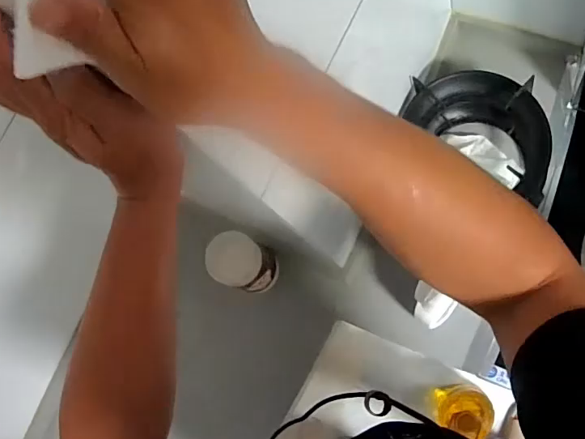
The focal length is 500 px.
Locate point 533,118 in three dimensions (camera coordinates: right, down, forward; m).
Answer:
(0.369, -0.142, 0.683)

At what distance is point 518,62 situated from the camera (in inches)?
32.92

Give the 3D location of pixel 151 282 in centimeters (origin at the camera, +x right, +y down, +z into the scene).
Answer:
(-10.1, 4.7, 34.7)

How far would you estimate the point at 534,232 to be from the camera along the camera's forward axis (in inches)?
12.27

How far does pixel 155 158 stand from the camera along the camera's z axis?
0.979 feet

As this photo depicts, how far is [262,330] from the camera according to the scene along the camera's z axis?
973mm

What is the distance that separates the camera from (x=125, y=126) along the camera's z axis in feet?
0.89

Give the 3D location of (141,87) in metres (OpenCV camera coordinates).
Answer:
(-0.076, -0.065, 0.237)

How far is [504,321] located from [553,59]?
27.11 inches

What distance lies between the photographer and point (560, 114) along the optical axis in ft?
2.56

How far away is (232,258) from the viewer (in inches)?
30.45

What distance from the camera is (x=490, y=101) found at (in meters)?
0.77

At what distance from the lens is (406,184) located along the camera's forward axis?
0.29 m
